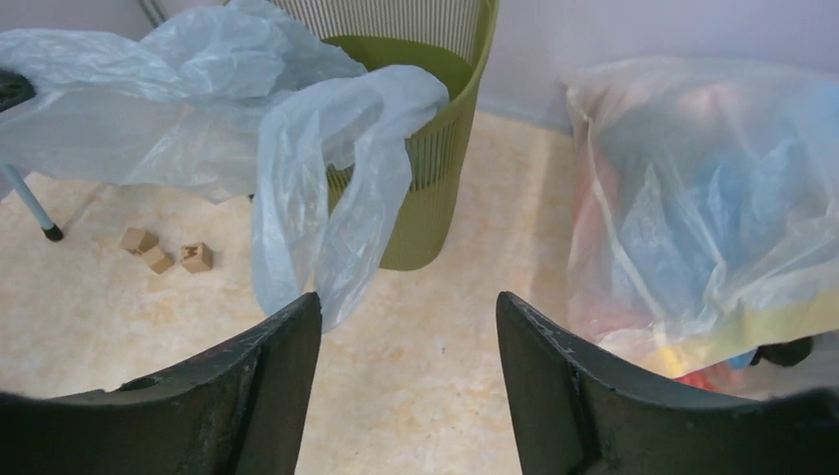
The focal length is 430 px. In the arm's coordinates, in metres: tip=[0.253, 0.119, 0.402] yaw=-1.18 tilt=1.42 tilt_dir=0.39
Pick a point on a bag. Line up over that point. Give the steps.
Bag: pixel (703, 261)
Where the gripper would land: (419, 438)
Error right in the picture ≈ 0.237 m
Error up in the picture ≈ 0.107 m
Picture right, in the arm's axes = (cos(yaw), sin(yaw)) = (cos(-1.18), sin(-1.18)) = (0.381, -0.925)
Picture up, in the arm's axes = (-sin(yaw), cos(yaw)) = (0.925, 0.381)
Move = error right × picture right + error up × picture up = 0.237 × (0.381, -0.925) + 0.107 × (0.925, 0.381) = (0.189, -0.178) m
Target = tip + move = (0.253, 0.119) + (0.189, -0.178) = (0.442, -0.059) m
Length of the move = √(0.189² + (-0.178)²) = 0.260 m
Lined up to begin with (within 0.02 m)? 0.260 ≥ 0.02, so no
